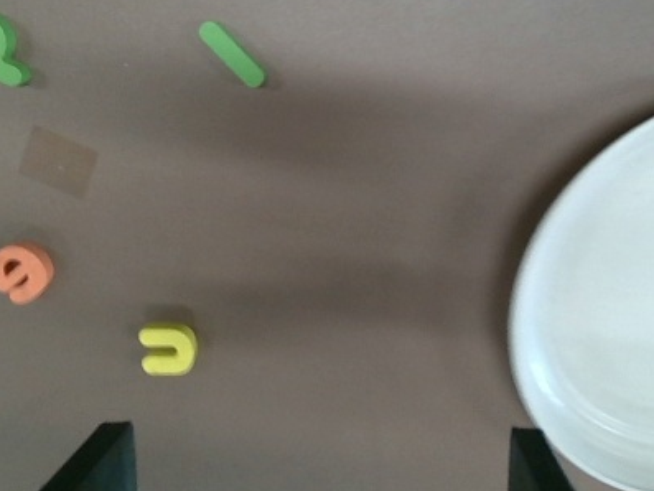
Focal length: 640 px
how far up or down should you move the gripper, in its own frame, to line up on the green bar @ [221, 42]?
Up: 11.5 cm.

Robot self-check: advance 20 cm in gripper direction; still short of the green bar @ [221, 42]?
No.

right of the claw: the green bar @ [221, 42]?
No.

